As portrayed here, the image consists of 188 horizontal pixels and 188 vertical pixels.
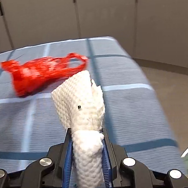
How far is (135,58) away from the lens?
1127 millimetres

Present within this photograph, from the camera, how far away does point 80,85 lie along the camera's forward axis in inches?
4.99

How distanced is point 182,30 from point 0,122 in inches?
42.66

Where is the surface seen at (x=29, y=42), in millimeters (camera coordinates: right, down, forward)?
(-618, -495, 1337)

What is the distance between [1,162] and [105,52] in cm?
28.6

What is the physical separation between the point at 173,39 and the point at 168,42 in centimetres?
4.7

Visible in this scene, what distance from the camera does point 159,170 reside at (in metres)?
0.134

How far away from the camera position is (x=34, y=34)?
4.106 ft

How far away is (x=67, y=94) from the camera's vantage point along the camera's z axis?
0.128 meters

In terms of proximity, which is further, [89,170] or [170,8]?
[170,8]

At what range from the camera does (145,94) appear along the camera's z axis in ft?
0.734

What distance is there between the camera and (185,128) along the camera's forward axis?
728mm

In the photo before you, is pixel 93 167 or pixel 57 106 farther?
pixel 57 106

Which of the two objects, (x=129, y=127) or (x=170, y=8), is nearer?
(x=129, y=127)

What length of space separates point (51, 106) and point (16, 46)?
4.935 feet

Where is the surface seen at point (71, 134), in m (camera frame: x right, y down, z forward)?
(-0.016, 0.029, 0.108)

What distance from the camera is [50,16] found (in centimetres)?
109.3
